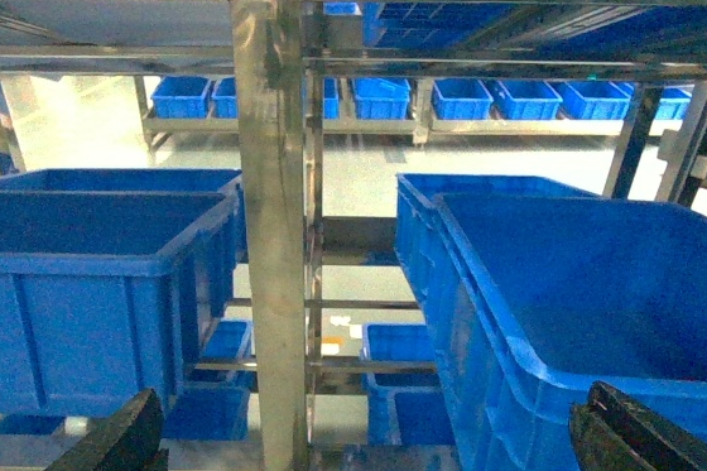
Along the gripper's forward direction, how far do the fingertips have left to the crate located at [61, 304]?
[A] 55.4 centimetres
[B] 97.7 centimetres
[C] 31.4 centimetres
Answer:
C
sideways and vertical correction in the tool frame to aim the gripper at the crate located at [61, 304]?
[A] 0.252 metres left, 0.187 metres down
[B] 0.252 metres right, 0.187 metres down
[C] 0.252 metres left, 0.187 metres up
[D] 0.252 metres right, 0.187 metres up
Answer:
A
